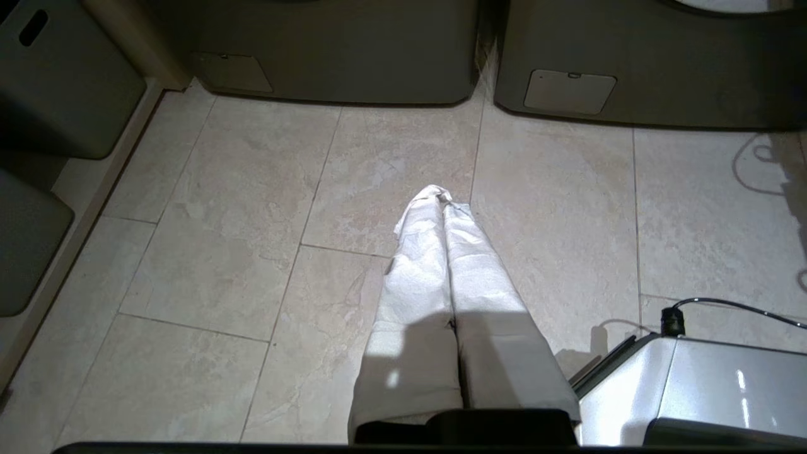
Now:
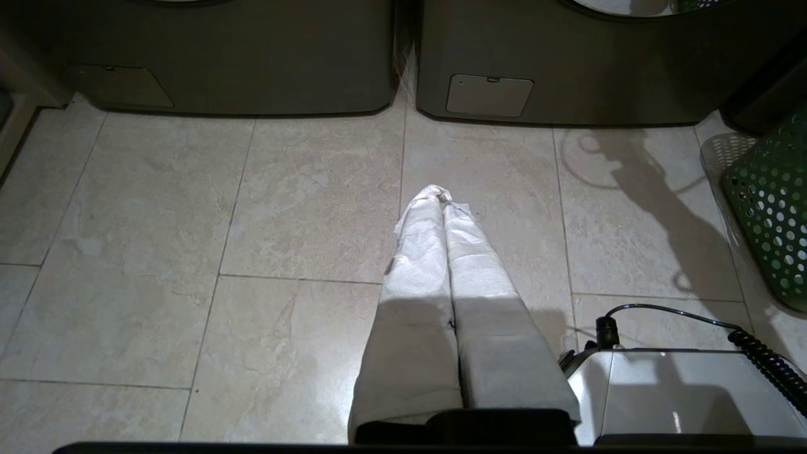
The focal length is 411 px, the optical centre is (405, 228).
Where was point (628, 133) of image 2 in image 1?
[718, 137]
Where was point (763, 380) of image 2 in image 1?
out of view
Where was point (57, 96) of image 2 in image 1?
[180, 80]
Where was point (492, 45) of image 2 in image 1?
[576, 41]
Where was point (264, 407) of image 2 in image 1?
[331, 366]
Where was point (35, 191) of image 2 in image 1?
[156, 160]
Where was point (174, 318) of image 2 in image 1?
[260, 279]
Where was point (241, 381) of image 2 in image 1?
[313, 340]
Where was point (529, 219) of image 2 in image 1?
[600, 216]
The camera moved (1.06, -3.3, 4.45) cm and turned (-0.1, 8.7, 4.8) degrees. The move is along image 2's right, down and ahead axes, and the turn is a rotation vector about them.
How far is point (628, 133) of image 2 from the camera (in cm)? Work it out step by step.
Match in image 1: (718, 137)
Lens distortion: small
Without the rotation = (718, 137) rotated by (0.1, -8.7, -4.8) degrees = (622, 124)
Parallax in y = 124 − 133 = -9 px, too small to triangulate
Depth by eye ≈ 94.3 cm
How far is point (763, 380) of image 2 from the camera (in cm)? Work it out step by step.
Match in image 1: out of view, so can't triangulate
Depth by eye ≈ 48.2 cm
